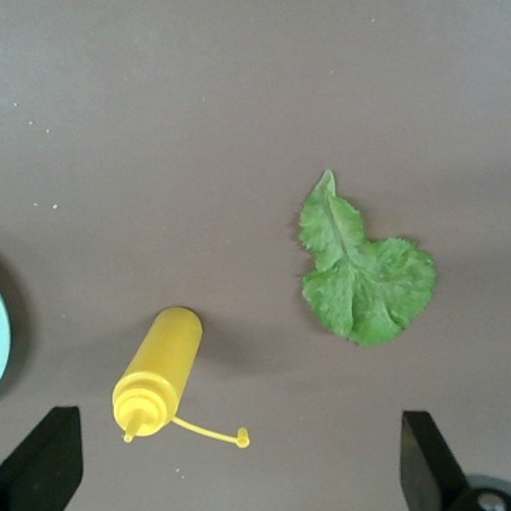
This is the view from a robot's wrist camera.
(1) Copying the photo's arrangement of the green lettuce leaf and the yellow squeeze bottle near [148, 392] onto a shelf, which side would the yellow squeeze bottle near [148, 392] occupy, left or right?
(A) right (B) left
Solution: B
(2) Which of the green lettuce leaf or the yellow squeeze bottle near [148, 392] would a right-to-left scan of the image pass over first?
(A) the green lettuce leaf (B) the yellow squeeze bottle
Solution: A
